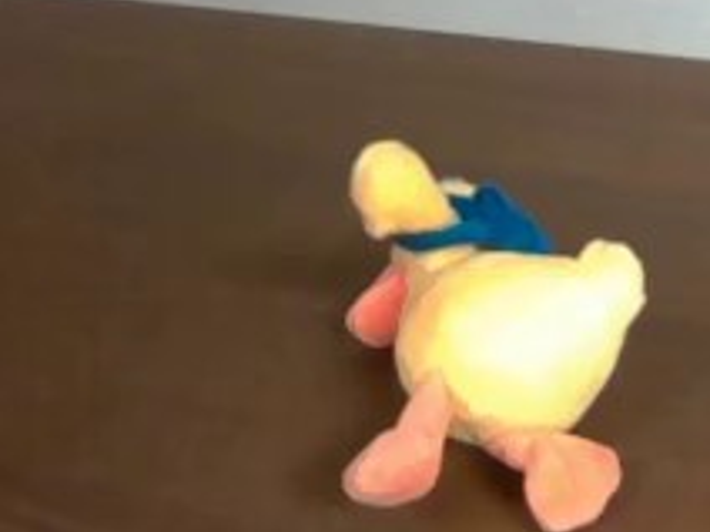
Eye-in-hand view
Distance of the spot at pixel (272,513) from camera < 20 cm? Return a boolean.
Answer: False
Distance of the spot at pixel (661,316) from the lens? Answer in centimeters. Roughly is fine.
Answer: Around 40 cm.
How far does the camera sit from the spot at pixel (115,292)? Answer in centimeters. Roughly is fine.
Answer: Around 45 cm.
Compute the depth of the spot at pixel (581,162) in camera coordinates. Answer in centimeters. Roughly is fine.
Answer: Around 50 cm.
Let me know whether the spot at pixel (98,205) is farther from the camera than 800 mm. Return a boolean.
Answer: False
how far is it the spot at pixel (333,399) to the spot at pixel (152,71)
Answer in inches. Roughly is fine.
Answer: Around 12 in.
